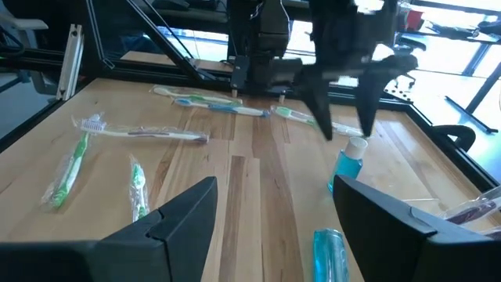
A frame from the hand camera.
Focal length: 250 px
Operator: Of the two upright gridlines in a rule-of-thirds overlay, which one, right or left, is closer to the white cap at pixel (357, 145)?
Robot: right
Operator: Is the small blue bottle at pixel (348, 164) most distant from the left or right edge of the photo?
Robot: left
